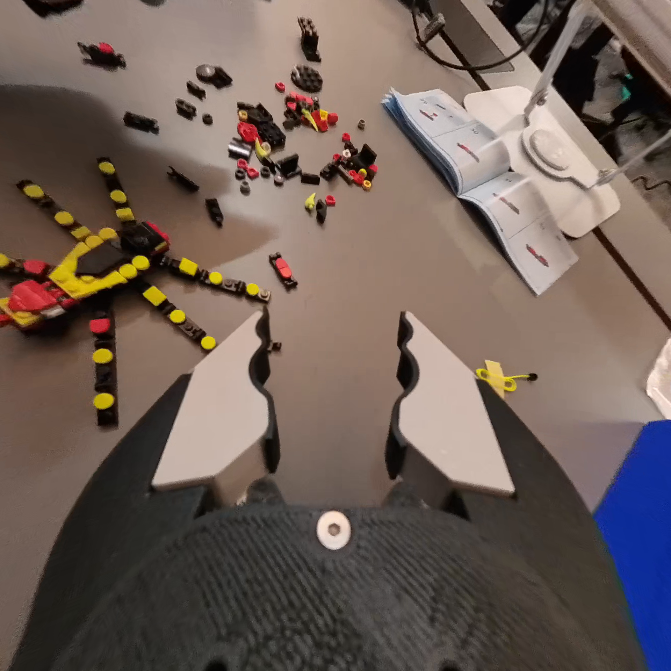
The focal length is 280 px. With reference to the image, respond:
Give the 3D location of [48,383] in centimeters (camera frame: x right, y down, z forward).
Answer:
(-14.9, 2.5, 14.7)

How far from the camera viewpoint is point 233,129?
23.5 centimetres

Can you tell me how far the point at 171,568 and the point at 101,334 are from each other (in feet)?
0.504

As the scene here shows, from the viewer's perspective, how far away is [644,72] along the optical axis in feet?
4.593

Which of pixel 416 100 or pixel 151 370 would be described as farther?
pixel 416 100

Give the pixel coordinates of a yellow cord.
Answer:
[507,381]

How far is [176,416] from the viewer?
76 mm

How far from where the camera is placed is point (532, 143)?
1.166ft

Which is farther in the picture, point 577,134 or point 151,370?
point 577,134

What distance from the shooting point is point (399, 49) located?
351 mm

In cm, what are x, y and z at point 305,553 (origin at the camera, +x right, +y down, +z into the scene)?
(-0.5, 3.6, 4.7)

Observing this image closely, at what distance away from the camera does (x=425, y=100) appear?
1.066 ft

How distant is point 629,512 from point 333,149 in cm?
37.7

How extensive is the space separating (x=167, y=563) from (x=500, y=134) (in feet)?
1.589

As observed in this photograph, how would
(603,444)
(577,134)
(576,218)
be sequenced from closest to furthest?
(603,444), (576,218), (577,134)

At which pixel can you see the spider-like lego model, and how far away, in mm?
[94,268], 149 mm

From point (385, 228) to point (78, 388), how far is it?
0.242m

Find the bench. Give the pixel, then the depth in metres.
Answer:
(345,261), 0.228 metres

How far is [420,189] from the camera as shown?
0.925ft

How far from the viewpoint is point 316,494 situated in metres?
0.169

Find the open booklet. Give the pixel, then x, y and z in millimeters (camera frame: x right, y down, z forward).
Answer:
[483,181], at (163, -170, 312)
